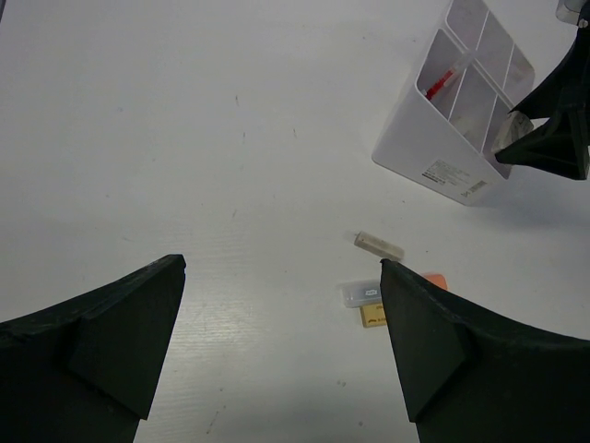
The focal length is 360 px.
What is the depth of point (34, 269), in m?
0.358
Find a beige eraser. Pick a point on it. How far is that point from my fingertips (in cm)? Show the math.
Where the fingertips would meet: at (280, 265), depth ≈ 14.9 cm
Beige eraser: at (367, 242), depth ≈ 40.2 cm
Forward = object depth - fingertip depth = 40.2 - 14.9 = 25.3 cm
Right of the fingertips ≈ 8.6 cm
Down from the fingertips ≈ 0.3 cm
Straight-line distance = √(forward² + right² + down²) = √(25.3² + 8.6² + 0.3²) = 26.7 cm
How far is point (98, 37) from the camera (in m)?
0.469
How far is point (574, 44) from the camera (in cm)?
29.5
